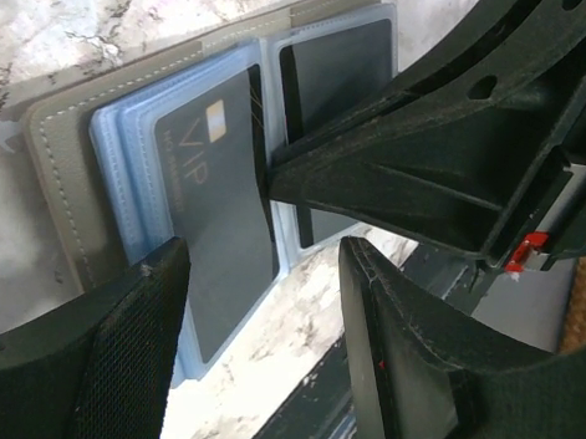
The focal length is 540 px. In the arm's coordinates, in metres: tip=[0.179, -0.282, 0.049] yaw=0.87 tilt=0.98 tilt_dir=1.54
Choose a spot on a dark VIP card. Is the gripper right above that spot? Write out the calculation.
Dark VIP card: at (209, 132)
Spot straight below the gripper: (199, 224)
Offset right in the image ≈ 0.007 m
Offset up in the image ≈ 0.027 m
Image right, in the arm's axes = (cos(yaw), sin(yaw)) = (cos(0.87), sin(0.87)) = (0.645, 0.764)
Image up, in the arm's axes = (-sin(yaw), cos(yaw)) = (-0.764, 0.645)
Move = offset right × image right + offset up × image up = 0.007 × (0.645, 0.764) + 0.027 × (-0.764, 0.645) = (-0.016, 0.023) m
Goal = tip + move = (0.179, -0.282) + (-0.016, 0.023) = (0.163, -0.259) m
Length of the move = √((-0.016)² + 0.023²) = 0.028 m
Lined up (within 0.02 m)? 0.028 ≥ 0.02, so no
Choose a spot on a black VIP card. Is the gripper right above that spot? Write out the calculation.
Black VIP card: at (337, 66)
Spot straight below the gripper: (199, 224)
Offset right in the image ≈ 0.072 m
Offset up in the image ≈ 0.040 m
Image right, in the arm's axes = (cos(yaw), sin(yaw)) = (cos(0.87), sin(0.87)) = (0.645, 0.764)
Image up, in the arm's axes = (-sin(yaw), cos(yaw)) = (-0.764, 0.645)
Move = offset right × image right + offset up × image up = 0.072 × (0.645, 0.764) + 0.040 × (-0.764, 0.645) = (0.016, 0.081) m
Goal = tip + move = (0.179, -0.282) + (0.016, 0.081) = (0.195, -0.201) m
Length of the move = √(0.016² + 0.081²) = 0.083 m
Lined up (within 0.02 m)? 0.083 ≥ 0.02, so no
